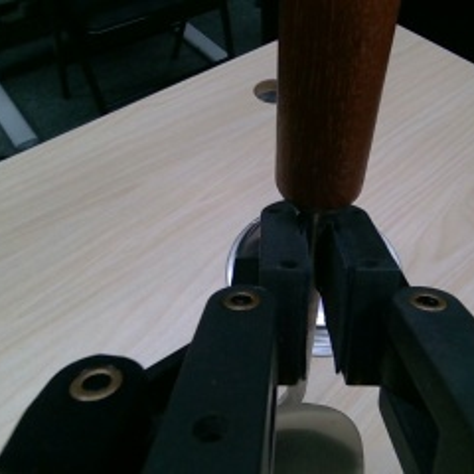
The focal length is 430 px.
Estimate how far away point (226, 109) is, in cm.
49.0
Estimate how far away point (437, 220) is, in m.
0.405
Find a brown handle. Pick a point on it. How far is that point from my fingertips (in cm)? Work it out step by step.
Where the fingertips would meet: at (320, 244), depth ≈ 11.2 cm
Brown handle: at (336, 32), depth ≈ 7.1 cm
Forward = object depth - fingertip depth = 7.1 - 11.2 = -4.1 cm
Right of the fingertips ≈ -0.1 cm
Down from the fingertips ≈ -3.6 cm
Total distance = sqrt(forward^2 + right^2 + down^2) = sqrt((-4.1)^2 + (-0.1)^2 + (-3.6)^2) = 5.5 cm
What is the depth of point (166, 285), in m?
0.353
